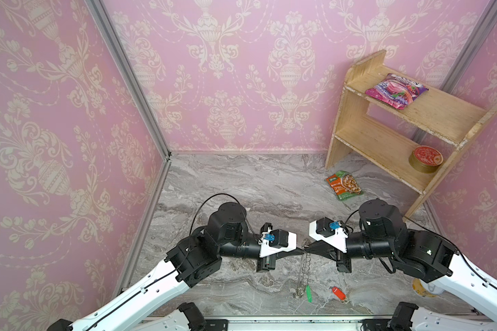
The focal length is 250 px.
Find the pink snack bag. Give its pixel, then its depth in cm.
(396, 91), 76.3 cm
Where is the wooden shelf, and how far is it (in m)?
(390, 121), 1.080 m
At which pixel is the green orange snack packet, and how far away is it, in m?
(343, 184), 1.095 m
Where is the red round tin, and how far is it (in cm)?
(424, 159), 86.3 cm
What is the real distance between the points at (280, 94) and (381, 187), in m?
0.588
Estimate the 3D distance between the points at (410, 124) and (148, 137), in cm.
104.0
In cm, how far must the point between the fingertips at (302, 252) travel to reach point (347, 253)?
10.3
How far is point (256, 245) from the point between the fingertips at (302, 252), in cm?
11.9
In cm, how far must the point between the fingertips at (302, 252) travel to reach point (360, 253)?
13.0
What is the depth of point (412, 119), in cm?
72.9
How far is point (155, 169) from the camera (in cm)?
118.7
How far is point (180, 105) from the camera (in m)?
1.072
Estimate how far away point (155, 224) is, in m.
0.991
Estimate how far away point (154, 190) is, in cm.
115.6
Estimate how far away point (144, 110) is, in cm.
105.4
